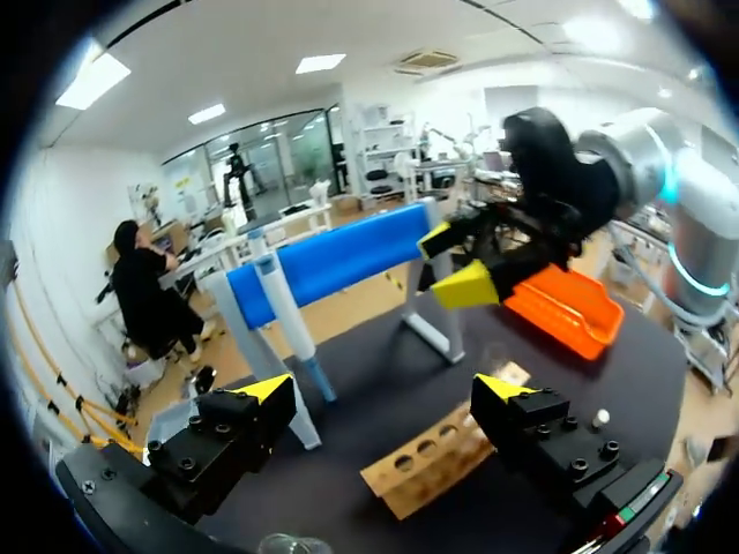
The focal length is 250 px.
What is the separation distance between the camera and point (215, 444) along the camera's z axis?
0.151 ft

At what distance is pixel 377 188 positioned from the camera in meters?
3.088

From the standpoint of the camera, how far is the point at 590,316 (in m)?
0.404

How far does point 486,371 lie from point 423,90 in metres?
5.787

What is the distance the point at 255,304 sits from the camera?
245 mm

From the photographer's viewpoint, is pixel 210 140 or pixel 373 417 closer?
pixel 373 417

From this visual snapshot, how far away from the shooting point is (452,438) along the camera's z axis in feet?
0.746

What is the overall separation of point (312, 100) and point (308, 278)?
6.092 metres

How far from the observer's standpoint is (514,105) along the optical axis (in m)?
3.726

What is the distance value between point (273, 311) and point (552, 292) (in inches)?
23.22

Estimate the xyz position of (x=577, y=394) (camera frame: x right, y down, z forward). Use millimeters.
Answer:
(337, 180, 290)

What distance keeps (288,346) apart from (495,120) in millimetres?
6262

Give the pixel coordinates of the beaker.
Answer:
(289,543)

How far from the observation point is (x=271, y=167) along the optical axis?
183.14 inches

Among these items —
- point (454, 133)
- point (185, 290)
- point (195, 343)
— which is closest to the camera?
point (195, 343)

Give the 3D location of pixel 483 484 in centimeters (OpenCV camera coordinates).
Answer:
(13.5, 25.9, 22.6)

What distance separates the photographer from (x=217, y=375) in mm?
1408

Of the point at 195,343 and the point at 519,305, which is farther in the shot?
the point at 195,343
